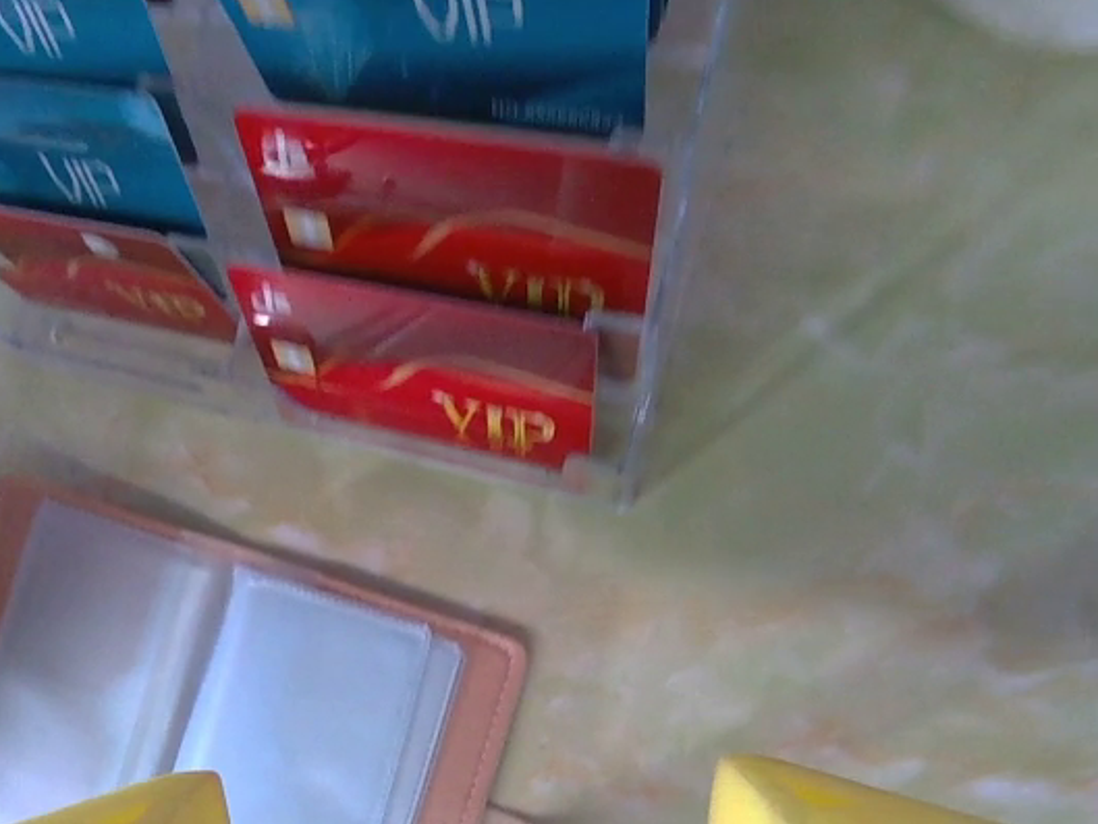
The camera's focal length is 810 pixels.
Euclidean distance the card holder at (129, 648) to the card rack at (218, 374): 8.1cm.
the red VIP card at (532, 225) end-to-end length: 8.4cm.
farther of the card holder at (129, 648) and the red VIP card at (532, 225): The card holder.
